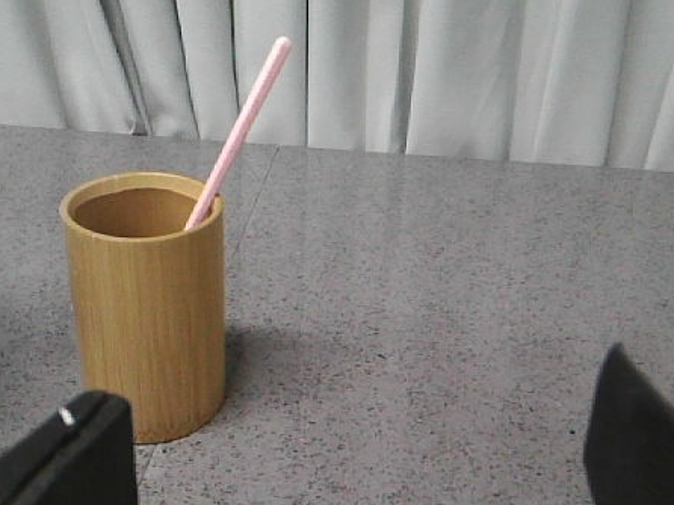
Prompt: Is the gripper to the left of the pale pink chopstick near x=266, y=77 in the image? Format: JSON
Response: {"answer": false}

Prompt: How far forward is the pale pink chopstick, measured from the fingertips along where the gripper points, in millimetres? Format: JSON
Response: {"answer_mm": 260}

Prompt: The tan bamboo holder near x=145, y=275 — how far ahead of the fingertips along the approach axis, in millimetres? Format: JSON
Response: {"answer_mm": 238}

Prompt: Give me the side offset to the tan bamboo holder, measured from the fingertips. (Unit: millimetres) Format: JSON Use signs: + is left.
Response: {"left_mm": 101}

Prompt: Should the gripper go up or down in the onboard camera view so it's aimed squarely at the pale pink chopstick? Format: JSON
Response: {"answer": "up"}

